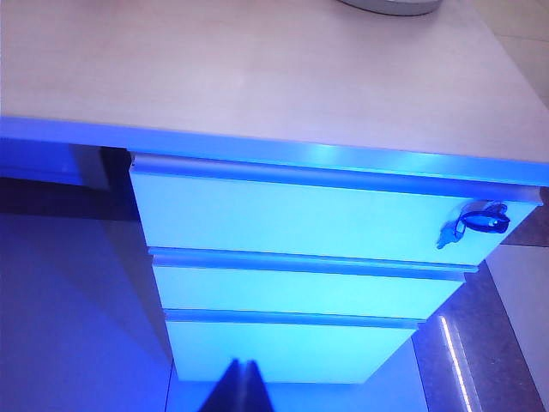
Find any drawer. Give the pixel, then the depth in cm.
column 301, row 220, 42.3cm
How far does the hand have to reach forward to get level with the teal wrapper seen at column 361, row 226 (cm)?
not in view
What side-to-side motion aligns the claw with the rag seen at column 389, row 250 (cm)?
not in view
